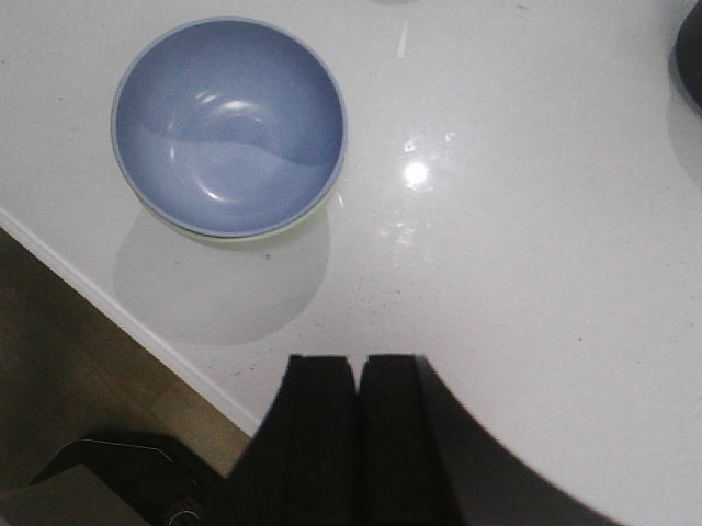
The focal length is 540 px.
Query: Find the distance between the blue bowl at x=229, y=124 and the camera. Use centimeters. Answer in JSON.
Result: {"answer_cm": 37.3}
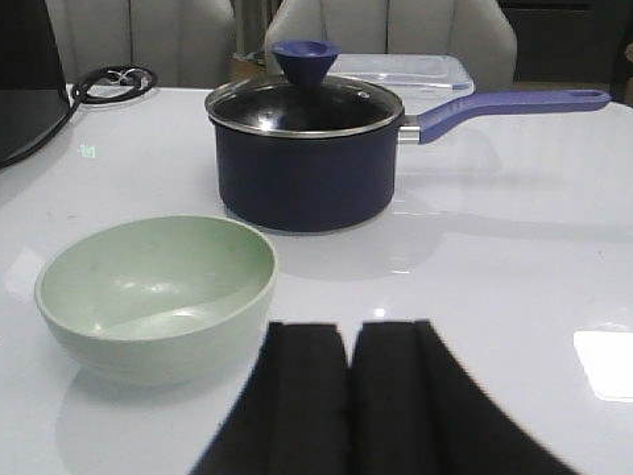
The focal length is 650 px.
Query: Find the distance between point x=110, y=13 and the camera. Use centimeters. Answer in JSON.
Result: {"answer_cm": 148.0}
